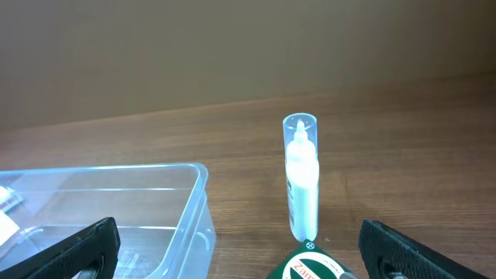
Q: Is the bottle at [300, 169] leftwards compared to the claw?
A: no
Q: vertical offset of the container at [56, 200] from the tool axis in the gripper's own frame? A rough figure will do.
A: 14 centimeters down
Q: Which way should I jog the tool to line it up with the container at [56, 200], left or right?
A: left
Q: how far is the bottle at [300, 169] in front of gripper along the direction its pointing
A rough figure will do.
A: 11 centimeters
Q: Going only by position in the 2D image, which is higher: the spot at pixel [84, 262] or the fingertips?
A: the fingertips
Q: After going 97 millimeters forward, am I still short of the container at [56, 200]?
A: yes
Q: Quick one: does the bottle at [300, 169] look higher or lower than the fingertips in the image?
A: higher
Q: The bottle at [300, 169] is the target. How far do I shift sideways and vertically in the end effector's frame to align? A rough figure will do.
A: 5 centimeters right and 4 centimeters down
